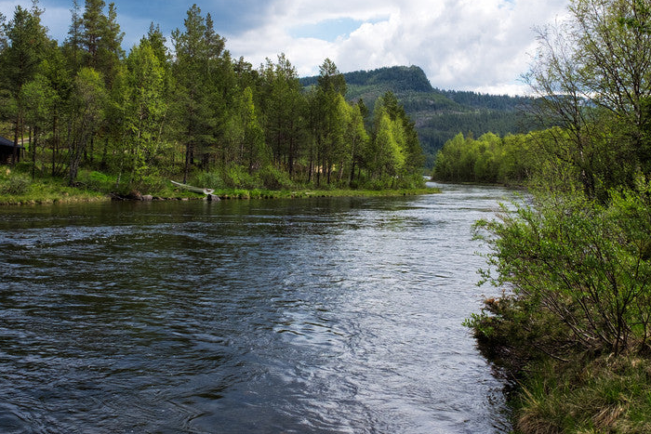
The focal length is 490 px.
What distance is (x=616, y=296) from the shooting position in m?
8.06

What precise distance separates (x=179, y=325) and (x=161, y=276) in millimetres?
5740

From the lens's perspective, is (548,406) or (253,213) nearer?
(548,406)

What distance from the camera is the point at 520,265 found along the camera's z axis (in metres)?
8.49

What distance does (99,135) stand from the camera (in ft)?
224

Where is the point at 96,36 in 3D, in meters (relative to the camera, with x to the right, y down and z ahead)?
(-34.75, -27.33, 71.48)

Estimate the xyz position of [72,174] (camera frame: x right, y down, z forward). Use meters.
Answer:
(-27.88, -4.72, 52.65)

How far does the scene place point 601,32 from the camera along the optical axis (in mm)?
19871

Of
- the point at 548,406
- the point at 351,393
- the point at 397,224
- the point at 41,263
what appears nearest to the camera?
the point at 548,406

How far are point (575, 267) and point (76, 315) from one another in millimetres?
11504

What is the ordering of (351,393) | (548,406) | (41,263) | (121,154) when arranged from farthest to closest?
(121,154)
(41,263)
(351,393)
(548,406)

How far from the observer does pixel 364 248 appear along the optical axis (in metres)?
25.5

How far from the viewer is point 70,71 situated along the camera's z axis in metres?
57.6

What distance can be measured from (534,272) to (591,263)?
107 cm

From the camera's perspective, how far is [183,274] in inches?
707

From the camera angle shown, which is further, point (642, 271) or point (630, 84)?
point (630, 84)

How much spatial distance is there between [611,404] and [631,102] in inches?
640

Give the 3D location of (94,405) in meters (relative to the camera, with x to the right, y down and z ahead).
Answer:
(-3.77, 3.06, 8.05)

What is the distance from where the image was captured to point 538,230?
8.81 meters

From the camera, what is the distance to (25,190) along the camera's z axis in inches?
1719

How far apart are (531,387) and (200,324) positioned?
24.8 ft

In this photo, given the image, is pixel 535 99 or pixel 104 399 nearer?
pixel 104 399

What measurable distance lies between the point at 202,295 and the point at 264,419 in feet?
25.4
